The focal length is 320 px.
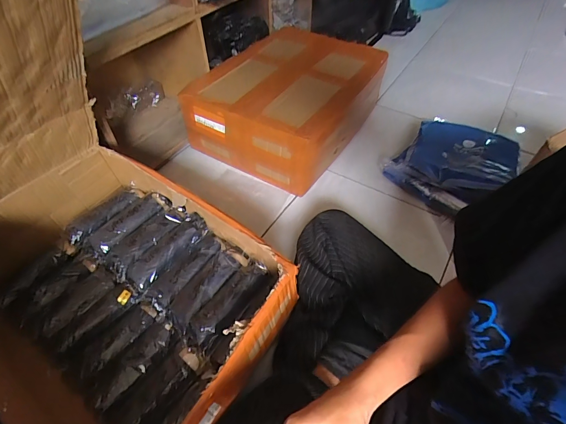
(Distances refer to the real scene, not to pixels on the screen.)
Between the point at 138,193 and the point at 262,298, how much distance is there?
0.391 meters

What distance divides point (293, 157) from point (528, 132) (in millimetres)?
987

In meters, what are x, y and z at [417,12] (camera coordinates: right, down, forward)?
(0.688, -1.024, 1.634)

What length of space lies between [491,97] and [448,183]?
106.3 cm

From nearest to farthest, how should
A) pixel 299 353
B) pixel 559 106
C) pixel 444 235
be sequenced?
pixel 299 353, pixel 444 235, pixel 559 106

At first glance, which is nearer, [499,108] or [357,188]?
[357,188]

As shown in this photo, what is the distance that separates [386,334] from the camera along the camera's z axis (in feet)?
1.751

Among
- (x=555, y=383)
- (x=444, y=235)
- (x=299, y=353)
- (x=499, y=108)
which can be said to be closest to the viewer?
(x=555, y=383)

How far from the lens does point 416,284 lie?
1.824 feet

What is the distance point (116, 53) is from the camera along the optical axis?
680 millimetres

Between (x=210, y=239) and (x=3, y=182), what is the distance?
1.234 ft

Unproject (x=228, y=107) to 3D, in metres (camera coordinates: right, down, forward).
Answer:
(-0.132, -0.254, 0.776)

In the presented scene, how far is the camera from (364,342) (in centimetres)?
53.2

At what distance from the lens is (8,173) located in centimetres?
56.3

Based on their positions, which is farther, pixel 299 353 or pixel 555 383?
pixel 299 353

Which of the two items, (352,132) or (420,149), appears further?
(352,132)

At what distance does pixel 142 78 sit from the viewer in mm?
1027

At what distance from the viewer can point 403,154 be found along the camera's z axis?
894 millimetres

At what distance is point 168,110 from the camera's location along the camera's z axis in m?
1.022

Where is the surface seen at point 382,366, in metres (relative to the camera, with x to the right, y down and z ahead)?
(0.109, 0.170, 0.350)

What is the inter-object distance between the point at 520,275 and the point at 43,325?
2.360ft

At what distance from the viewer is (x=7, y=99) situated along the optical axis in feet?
1.455

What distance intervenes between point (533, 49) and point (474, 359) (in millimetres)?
1691
